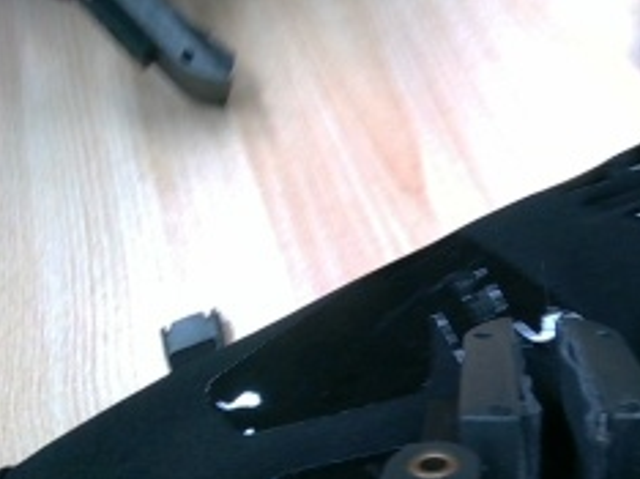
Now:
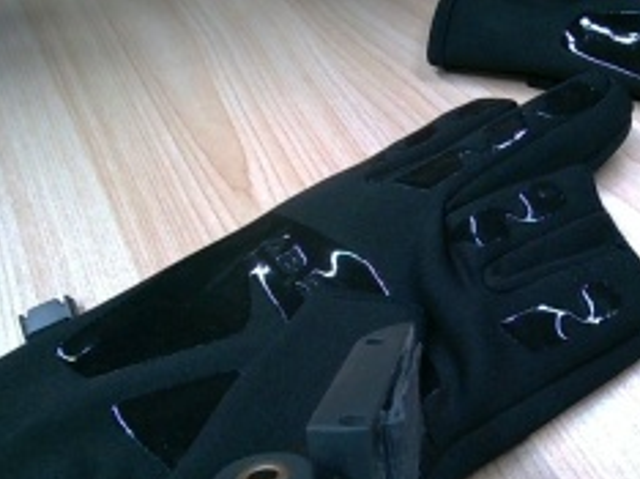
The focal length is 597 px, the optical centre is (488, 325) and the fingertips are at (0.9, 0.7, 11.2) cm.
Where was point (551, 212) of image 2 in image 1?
out of view
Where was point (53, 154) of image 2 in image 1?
[200, 125]
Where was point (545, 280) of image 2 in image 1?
out of view
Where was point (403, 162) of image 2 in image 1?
[632, 186]
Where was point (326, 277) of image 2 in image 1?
[535, 340]
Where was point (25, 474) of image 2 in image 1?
out of view
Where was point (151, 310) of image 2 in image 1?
[314, 350]
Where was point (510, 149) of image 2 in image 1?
out of view
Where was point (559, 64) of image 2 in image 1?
out of view
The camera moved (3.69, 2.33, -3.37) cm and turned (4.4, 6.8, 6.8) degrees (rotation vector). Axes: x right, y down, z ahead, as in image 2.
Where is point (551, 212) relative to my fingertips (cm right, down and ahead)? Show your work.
In image 1: out of view, so can't triangulate
Estimated depth ≈ 15.7 cm
Right of the camera = (x − centre x) × depth / focal length = (551 − 488) × 15.7 / 597 = 1.7 cm
Down from the camera = (y − centre y) × depth / focal length = (212 − 325) × 15.7 / 597 = -3.0 cm
Offset = (right, down, depth) − fingertips = (1.7, -3.0, 15.7) − (0.9, 0.7, 11.2) = (0.8, -3.7, 4.5) cm
Is that point where the fingertips would close? no
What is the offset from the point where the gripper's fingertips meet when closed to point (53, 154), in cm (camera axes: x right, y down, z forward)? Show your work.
In image 1: (200, 125)
Lens distortion: small
Without the rotation = (200, 125) rotated by (-4.4, -6.8, -6.8) degrees = (94, 204)
Shift in y = 204 − 154 = 50 px
Pixels from centre = 204 − 325 = -121 px
Depth = (focal length × move down − pixels from centre × move ahead) / shift = (597 × 2.33 − (-121) × (-3.37)) / 50 = (1391.01 − 407.77) / 50 = 983.24 / 50 = 19.7 cm
Right of the camera ≈ -14.6 cm
Down from the camera ≈ -5.7 cm
Offset = (right, down, depth) − fingertips = (-14.6, -5.7, 19.7) − (0.9, 0.7, 11.2) = (-15.5, -6.4, 8.5) cm
Is that point where the fingertips would close? no
